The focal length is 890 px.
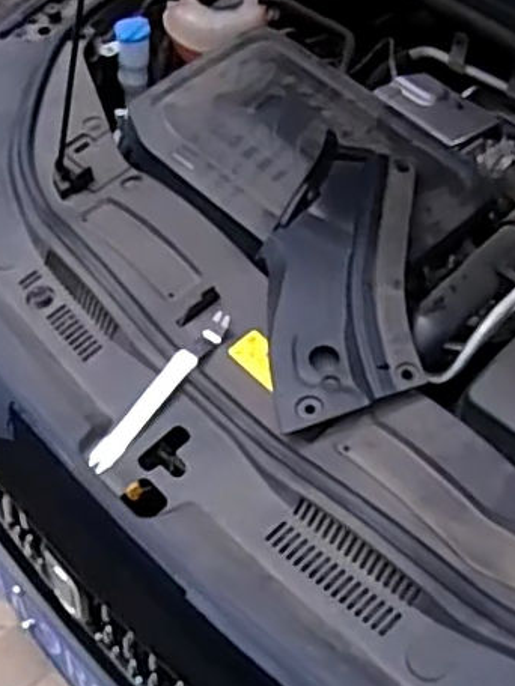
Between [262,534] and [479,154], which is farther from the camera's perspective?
[479,154]

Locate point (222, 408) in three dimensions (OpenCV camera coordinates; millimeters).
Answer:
(-40, 74, 1000)

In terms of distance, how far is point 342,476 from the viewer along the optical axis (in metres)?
0.945

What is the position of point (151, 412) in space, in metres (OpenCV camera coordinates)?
(-0.120, 0.080, 1.008)

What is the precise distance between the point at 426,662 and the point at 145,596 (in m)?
0.291

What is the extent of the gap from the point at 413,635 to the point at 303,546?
14.2cm

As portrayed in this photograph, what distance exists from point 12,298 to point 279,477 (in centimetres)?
42.1

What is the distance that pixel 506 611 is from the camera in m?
0.870

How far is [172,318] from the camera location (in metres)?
1.075

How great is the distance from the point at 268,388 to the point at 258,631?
0.877ft

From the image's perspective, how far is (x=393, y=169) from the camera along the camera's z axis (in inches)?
45.85

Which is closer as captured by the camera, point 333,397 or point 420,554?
point 420,554

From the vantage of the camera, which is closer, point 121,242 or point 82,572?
point 82,572

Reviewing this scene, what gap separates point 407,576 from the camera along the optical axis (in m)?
0.887

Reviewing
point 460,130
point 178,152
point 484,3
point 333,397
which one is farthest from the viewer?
point 484,3

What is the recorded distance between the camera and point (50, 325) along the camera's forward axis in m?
1.102

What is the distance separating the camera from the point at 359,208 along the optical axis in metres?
1.123

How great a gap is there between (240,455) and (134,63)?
79.1 centimetres

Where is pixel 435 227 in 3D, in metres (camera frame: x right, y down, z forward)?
(0.232, -0.149, 1.169)

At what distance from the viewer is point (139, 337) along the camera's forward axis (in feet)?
3.503

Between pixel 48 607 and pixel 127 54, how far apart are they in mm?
876

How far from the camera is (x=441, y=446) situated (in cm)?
94.9

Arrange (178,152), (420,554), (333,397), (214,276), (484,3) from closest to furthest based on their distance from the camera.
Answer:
(420,554) < (333,397) < (214,276) < (178,152) < (484,3)
